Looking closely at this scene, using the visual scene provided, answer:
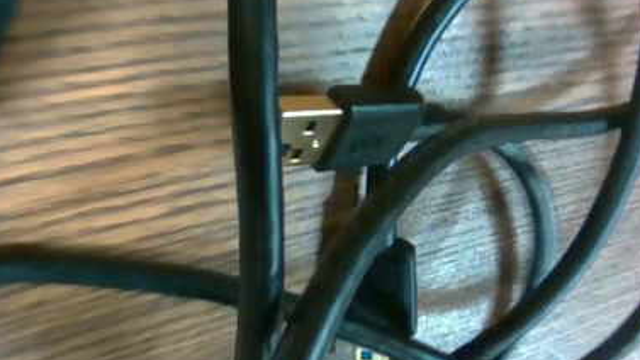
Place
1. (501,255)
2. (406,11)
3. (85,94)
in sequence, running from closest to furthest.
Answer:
(85,94)
(406,11)
(501,255)

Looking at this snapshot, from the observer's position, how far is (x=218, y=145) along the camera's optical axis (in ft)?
0.338

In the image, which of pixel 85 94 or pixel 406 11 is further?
pixel 406 11

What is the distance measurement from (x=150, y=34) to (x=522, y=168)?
9.4cm

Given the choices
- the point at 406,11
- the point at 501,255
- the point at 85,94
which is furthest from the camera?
the point at 501,255

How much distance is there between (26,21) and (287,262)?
0.067 meters

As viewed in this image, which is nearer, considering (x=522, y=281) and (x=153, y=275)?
(x=153, y=275)

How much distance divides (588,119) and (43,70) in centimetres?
11.7

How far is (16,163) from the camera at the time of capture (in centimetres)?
8.5

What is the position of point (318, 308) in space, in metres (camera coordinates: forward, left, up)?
(0.074, 0.000, -0.017)

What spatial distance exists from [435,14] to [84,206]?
3.06 inches

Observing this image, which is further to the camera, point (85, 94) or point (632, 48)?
point (632, 48)

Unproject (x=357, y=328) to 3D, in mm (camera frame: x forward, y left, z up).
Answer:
(109, -7, -29)

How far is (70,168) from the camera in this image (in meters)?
0.090

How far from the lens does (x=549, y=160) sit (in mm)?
151

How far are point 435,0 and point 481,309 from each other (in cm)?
8.2

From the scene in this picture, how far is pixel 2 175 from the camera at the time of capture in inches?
3.33

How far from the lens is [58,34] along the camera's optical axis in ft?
0.279

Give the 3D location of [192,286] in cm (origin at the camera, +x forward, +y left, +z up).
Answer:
(10.3, 2.5, -2.0)

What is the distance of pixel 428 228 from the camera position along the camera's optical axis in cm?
13.5

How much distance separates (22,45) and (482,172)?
0.343ft

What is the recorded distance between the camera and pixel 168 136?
98 mm

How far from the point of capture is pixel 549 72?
0.473 feet
